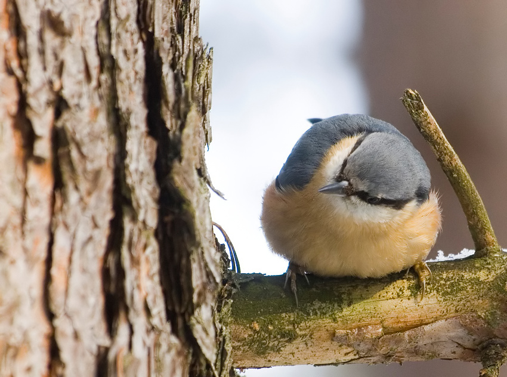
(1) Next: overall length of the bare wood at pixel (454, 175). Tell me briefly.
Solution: 7.0 centimeters, roughly.
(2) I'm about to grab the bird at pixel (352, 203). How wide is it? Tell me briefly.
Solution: I'd put it at 7.1 centimeters.
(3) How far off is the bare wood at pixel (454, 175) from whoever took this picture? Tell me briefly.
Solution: About 27.1 centimeters.
